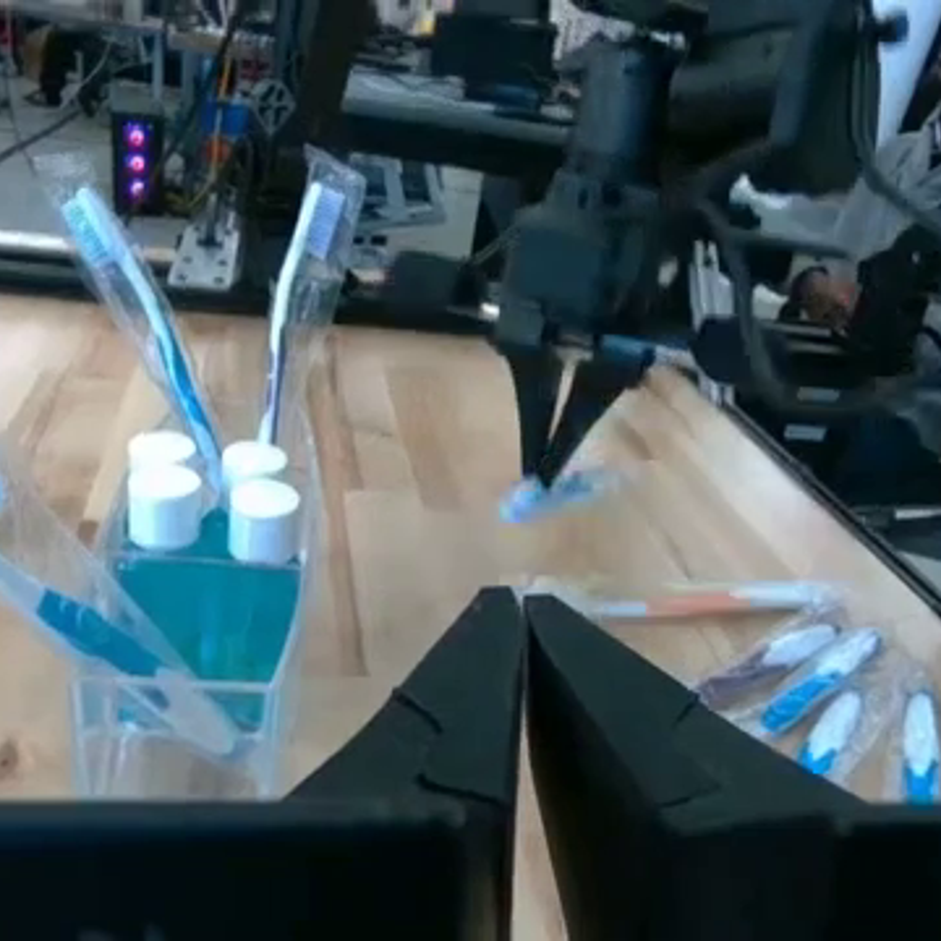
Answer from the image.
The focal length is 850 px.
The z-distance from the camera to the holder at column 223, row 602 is 276 mm.
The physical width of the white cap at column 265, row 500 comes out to 21 mm.
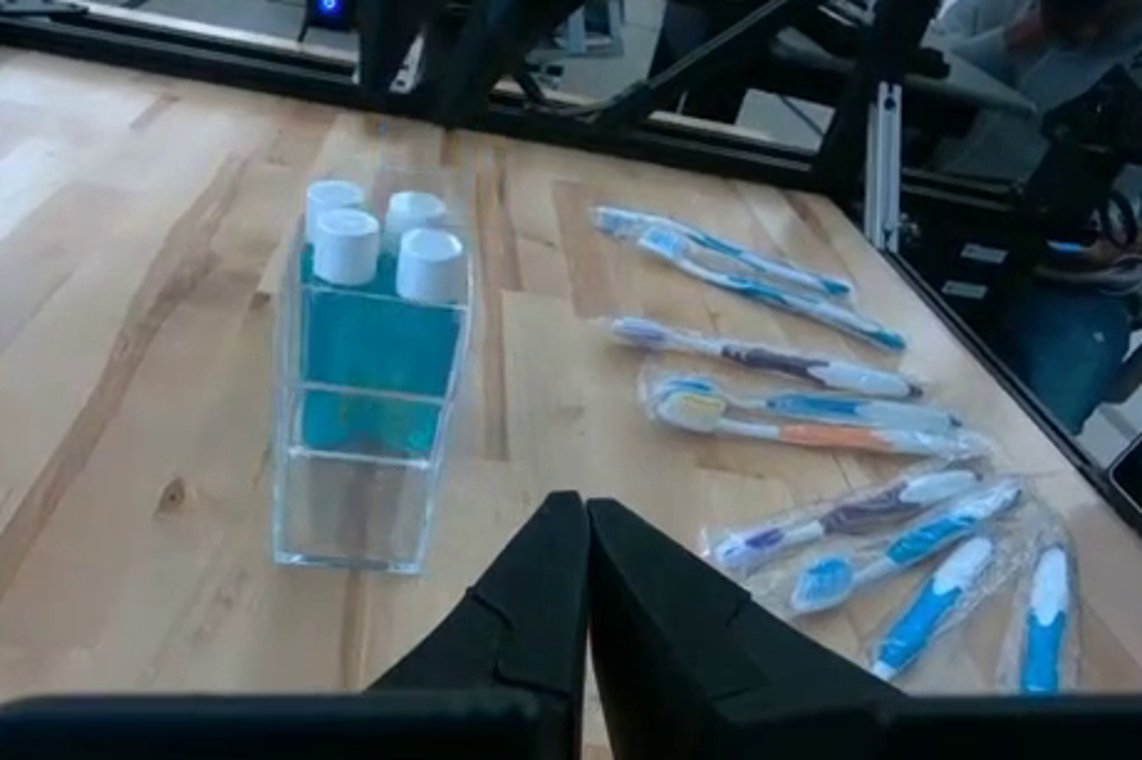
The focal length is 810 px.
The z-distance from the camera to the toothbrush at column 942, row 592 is 329 mm.
